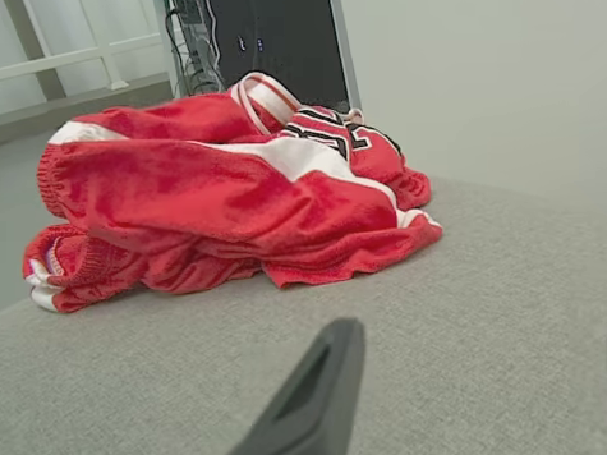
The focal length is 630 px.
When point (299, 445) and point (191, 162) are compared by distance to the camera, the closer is point (299, 445).
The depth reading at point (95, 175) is 407 millimetres.
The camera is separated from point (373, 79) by 1067 millimetres.
